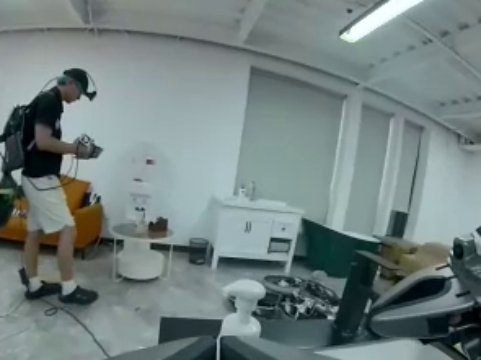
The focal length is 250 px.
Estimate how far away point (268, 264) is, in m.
3.16
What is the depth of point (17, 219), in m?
2.28
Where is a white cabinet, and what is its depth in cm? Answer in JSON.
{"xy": [253, 230], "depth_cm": 285.0}
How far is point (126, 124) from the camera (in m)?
2.85
